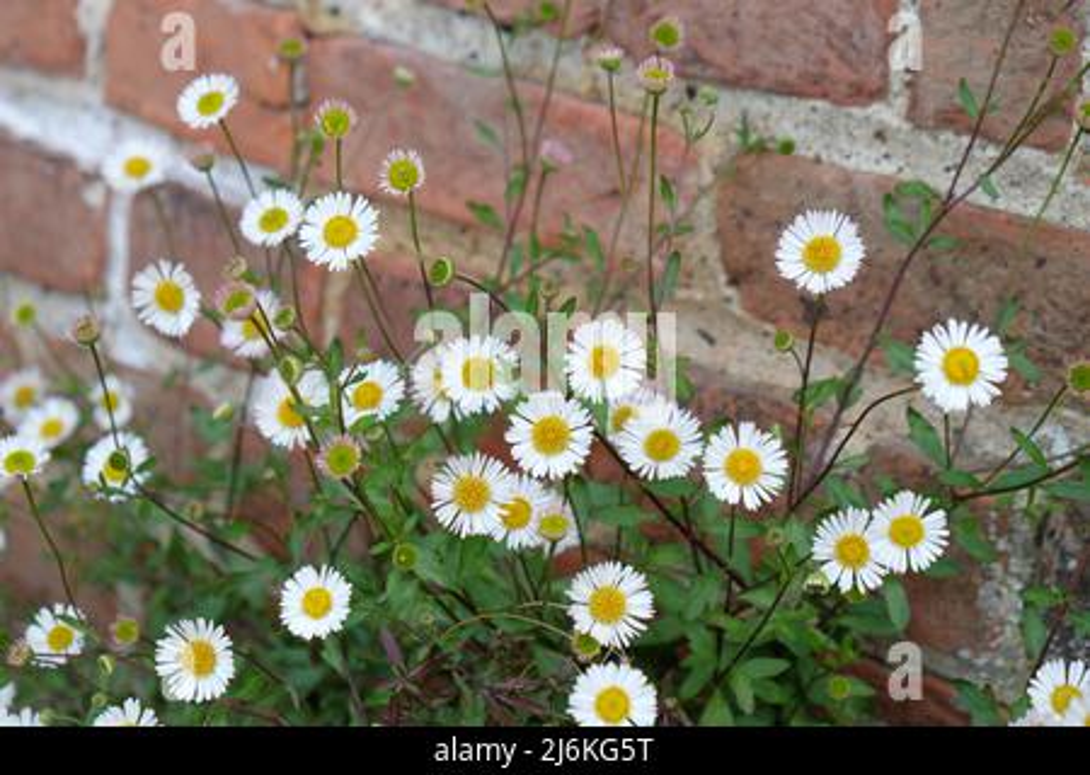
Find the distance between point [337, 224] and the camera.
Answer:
21.3 in.
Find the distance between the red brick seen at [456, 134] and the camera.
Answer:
23.9 in.
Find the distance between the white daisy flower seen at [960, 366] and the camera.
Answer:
20.2 in.
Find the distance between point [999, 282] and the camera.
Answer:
21.2 in.
